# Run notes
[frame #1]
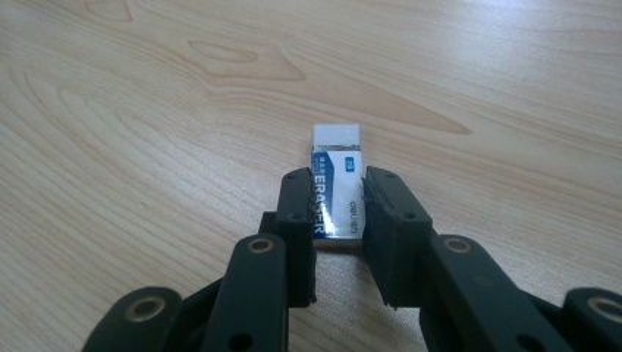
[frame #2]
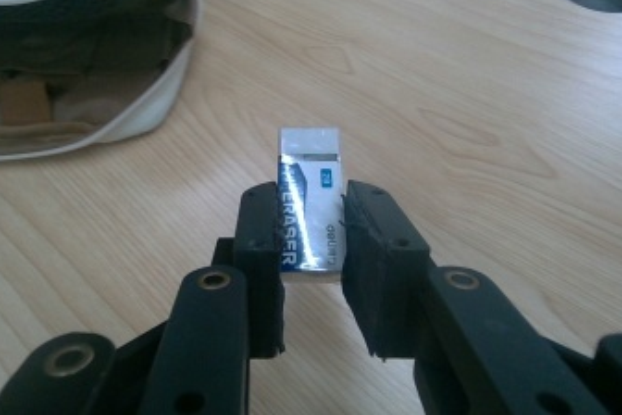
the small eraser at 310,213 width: 1.4 centimeters
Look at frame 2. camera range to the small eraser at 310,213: 9.0 centimeters
